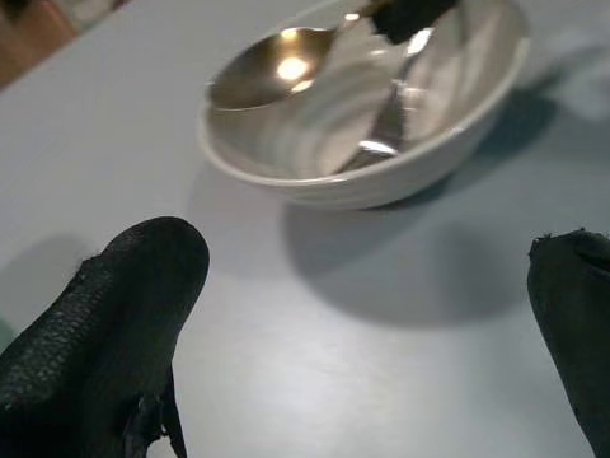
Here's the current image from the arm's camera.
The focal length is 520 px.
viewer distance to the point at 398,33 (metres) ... 0.237
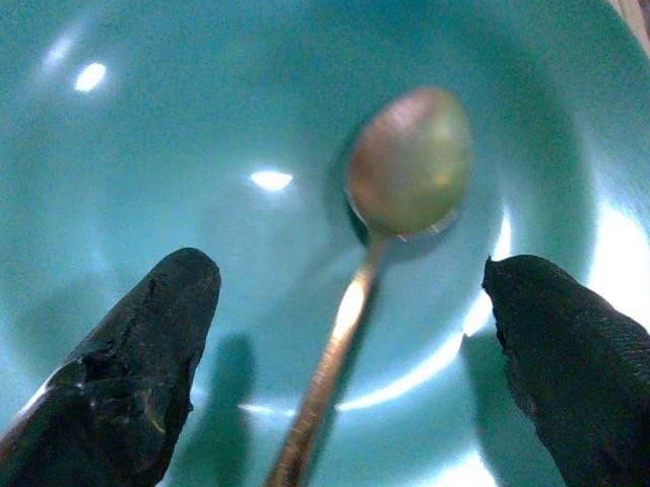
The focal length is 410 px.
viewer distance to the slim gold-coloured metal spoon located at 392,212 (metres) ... 0.120
